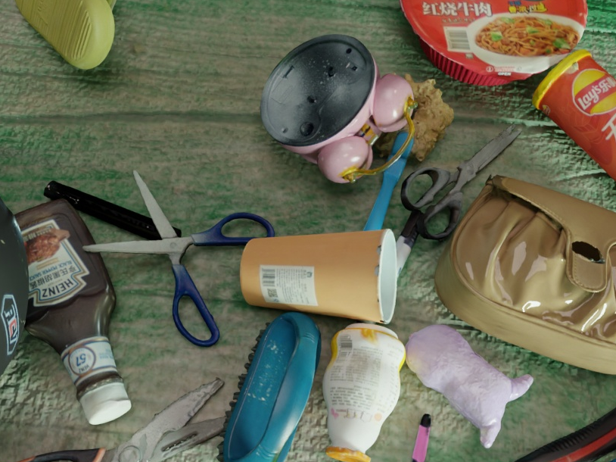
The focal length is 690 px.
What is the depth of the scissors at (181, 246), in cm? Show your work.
Edge pixels: (84, 249), (214, 318)
True size across the line of sight ≈ 13.1 cm
Size in the image = √((214 - 84)² + (318 - 249)²) = 147 px
Depth = focal length × true size / size in the image = 690 × 13.1 / 147 = 61.5 cm
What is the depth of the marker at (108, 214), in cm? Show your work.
Edge pixels: (43, 188), (159, 233)
True size across the line of sight ≈ 11.3 cm
Size in the image = √((159 - 43)² + (233 - 188)²) = 124 px
Depth = focal length × true size / size in the image = 690 × 11.3 / 124 = 62.9 cm
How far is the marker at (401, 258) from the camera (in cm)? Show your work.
Edge pixels: (415, 208), (380, 323)
True size across the line of sight ≈ 10.9 cm
Size in the image = √((415 - 380)² + (323 - 208)²) = 120 px
Depth = focal length × true size / size in the image = 690 × 10.9 / 120 = 62.7 cm
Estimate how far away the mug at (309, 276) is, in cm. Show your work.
Edge pixels: (239, 276), (398, 276)
True size across the line of sight ≈ 13.4 cm
Size in the image = 398 - 239 = 159 px
Depth = focal length × true size / size in the image = 690 × 13.4 / 159 = 58.2 cm
